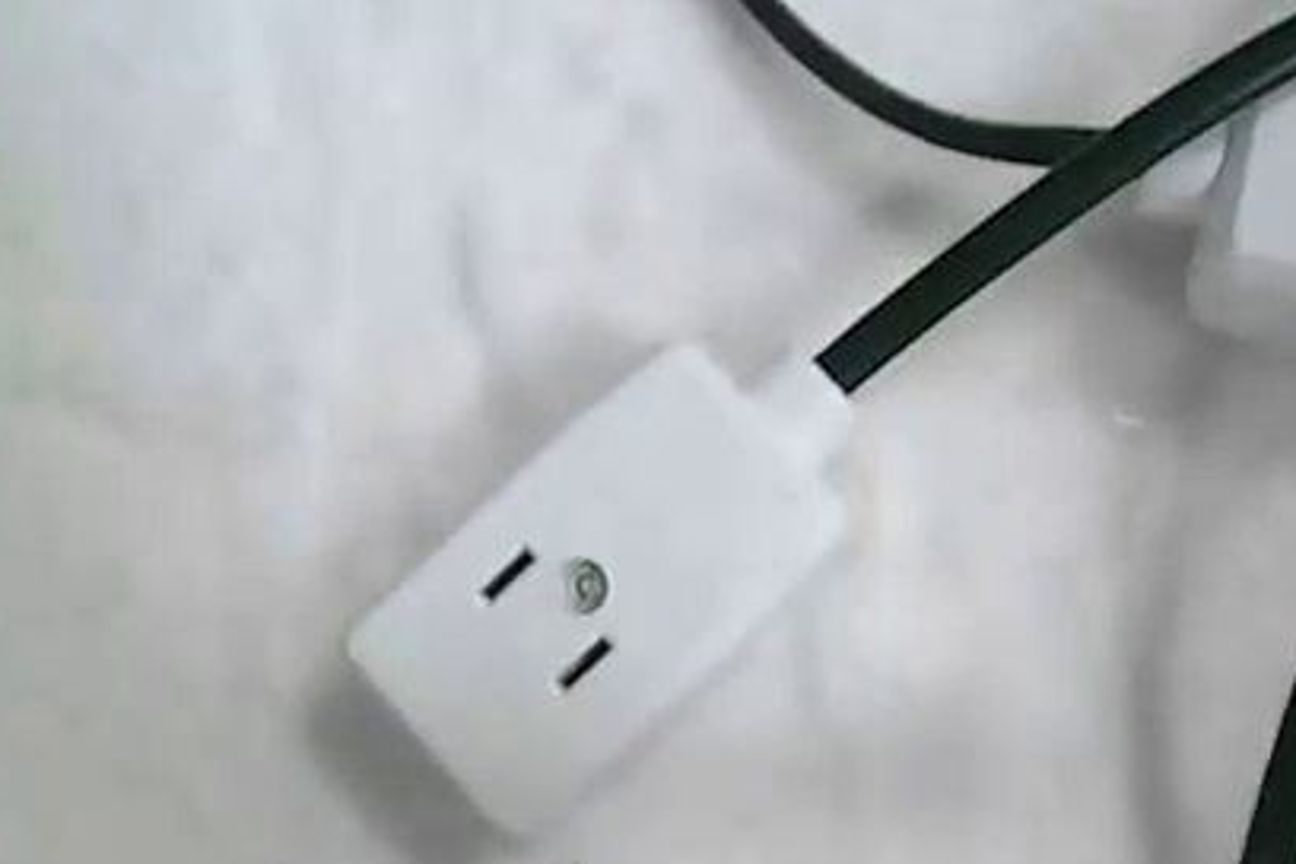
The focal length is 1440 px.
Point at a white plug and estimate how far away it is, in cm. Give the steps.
Pixel: (665, 522)
Opposite edges: (429, 745), (825, 377)
Size in pixels = √((825 − 429)² + (745 − 377)²) = 541 px
Physical size ≈ 4.8 cm
Distance = focal length × physical size / size in pixels = 1440 × 4.8 / 541 = 12.8 cm
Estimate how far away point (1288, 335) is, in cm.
13.0
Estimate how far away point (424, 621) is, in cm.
13.1
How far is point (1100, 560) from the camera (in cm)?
13.9
